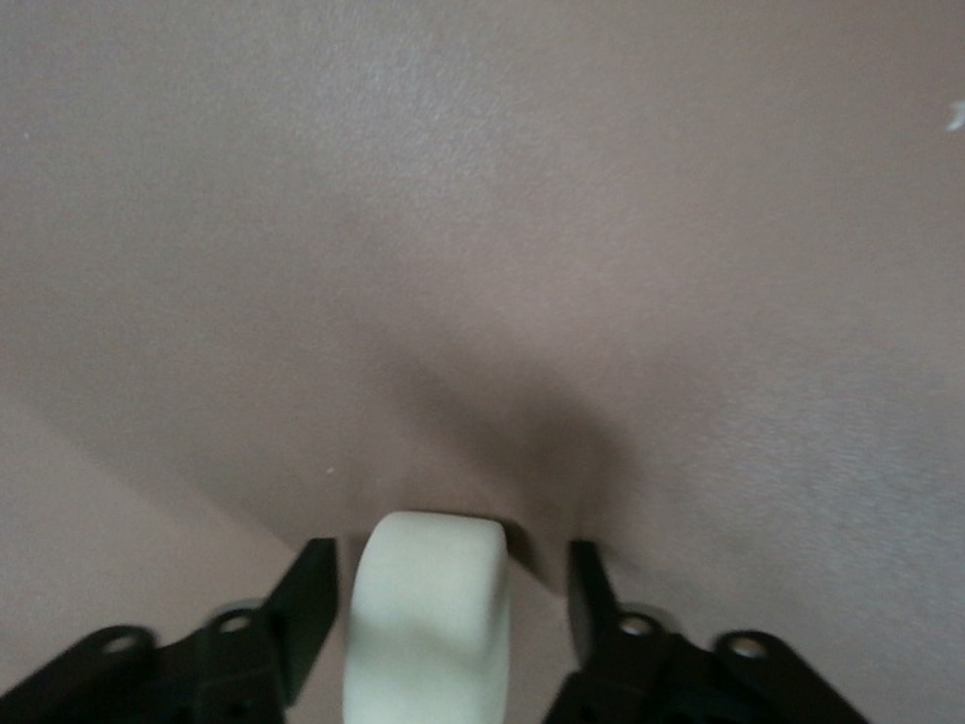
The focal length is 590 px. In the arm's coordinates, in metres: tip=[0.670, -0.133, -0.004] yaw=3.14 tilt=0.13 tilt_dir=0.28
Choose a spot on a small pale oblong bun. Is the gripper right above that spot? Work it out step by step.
Small pale oblong bun: pixel (425, 619)
Spot straight below the gripper: (450, 589)
Error right in the image ≈ 0.003 m
Error up in the image ≈ 0.016 m, ignoring height (the point only appears below the landing spot because of the viewpoint)
Image right, in the arm's axes = (cos(yaw), sin(yaw)) = (cos(3.14), sin(3.14)) = (-1.000, 0.002)
Image up, in the arm's axes = (-sin(yaw), cos(yaw)) = (-0.002, -1.000)
Move = error right * image right + error up * image up = 0.003 * (-1.000, 0.002) + 0.016 * (-0.002, -1.000) = (-0.003, -0.016) m
Goal = tip + move = (0.670, -0.133) + (-0.003, -0.016) = (0.667, -0.149) m
Length of the move = sqrt((-0.003)^2 + (-0.016)^2) = 0.016 m
Lined up (within 0.02 m)? 0.016 < 0.02, so yes
